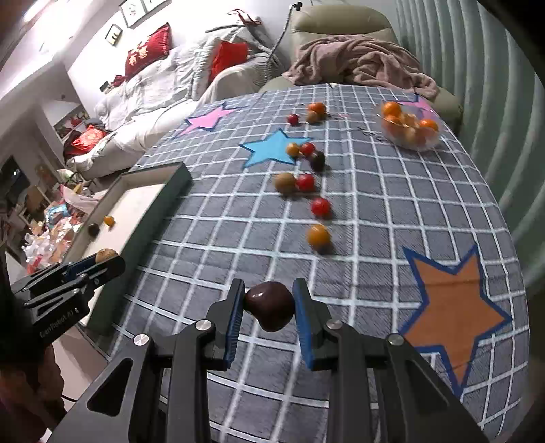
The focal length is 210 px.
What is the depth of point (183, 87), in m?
1.350
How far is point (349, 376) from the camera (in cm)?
4.8
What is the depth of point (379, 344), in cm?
6.4
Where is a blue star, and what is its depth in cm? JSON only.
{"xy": [273, 150], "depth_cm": 32.5}
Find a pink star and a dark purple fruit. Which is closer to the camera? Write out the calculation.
Pink star: pixel (208, 119), depth: about 52.8 cm
Dark purple fruit: pixel (271, 305), depth: about 10.3 cm
Depths: 10.3 < 52.8
Closer: dark purple fruit
